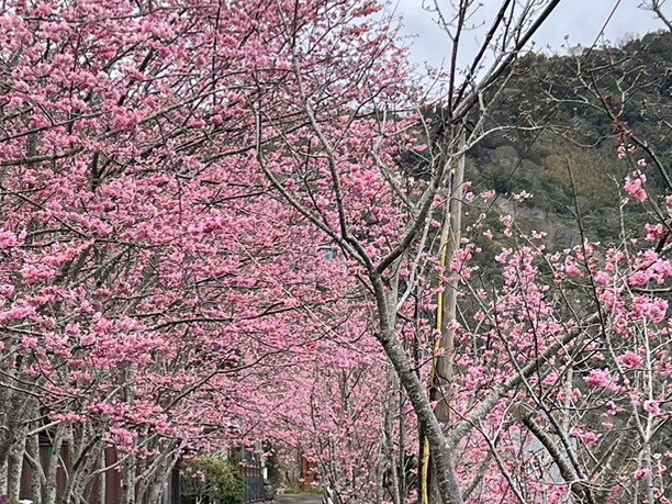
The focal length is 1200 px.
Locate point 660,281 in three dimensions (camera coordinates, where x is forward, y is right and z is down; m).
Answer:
(5.08, 1.39, 0.13)

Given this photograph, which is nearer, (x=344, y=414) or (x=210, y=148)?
(x=210, y=148)

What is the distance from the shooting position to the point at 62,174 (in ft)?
34.6

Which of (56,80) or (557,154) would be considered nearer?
(56,80)

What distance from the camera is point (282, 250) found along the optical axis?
13.4 m

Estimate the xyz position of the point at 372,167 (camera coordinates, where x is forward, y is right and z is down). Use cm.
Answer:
(1259, 39, -89)

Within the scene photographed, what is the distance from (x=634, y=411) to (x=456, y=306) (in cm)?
680

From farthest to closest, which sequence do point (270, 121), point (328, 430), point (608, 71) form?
point (328, 430)
point (270, 121)
point (608, 71)

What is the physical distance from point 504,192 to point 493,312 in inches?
333

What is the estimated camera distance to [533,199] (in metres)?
15.2

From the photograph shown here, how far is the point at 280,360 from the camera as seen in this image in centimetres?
1631

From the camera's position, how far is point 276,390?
87.4 feet

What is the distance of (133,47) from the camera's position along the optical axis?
416 inches

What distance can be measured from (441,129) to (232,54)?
11.8ft

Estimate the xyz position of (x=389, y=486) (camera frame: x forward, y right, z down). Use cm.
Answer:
(1689, 76, 333)

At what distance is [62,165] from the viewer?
10.6 m

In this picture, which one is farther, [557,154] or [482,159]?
[482,159]

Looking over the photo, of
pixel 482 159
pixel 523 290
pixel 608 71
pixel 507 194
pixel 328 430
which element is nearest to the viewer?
pixel 608 71

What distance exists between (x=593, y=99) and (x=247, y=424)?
21575 millimetres

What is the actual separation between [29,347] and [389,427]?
20.5ft

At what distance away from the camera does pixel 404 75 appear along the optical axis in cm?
1292

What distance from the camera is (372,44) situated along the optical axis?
12.2m

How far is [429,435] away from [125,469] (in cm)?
2057
